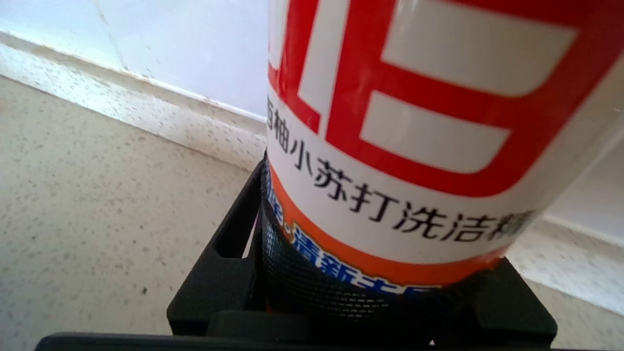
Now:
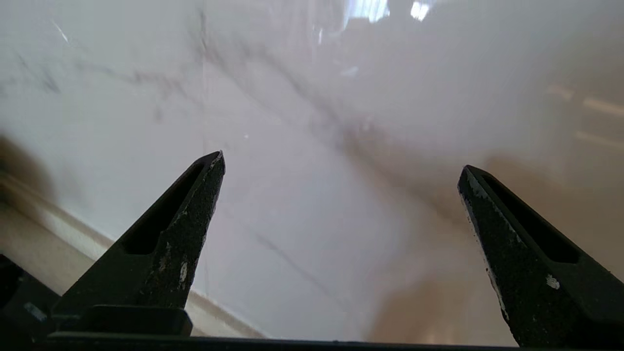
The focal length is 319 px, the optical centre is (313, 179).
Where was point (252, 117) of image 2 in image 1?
out of view
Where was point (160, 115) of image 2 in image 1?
out of view
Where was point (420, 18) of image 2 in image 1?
out of view
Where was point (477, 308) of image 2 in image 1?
out of view
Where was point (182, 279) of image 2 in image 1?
on the gripper
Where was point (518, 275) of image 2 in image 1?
on the gripper
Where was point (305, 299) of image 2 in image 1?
out of view
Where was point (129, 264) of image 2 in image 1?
on the gripper
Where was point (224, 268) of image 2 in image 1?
out of view
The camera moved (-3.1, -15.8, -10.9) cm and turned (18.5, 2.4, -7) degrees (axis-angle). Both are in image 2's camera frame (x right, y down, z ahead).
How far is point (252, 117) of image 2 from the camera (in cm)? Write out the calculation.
Match in image 1: out of view, so can't triangulate
Estimated depth: about 22.0 cm
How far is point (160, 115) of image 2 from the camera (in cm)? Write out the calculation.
Match in image 1: out of view, so can't triangulate
Estimated depth: about 26.0 cm
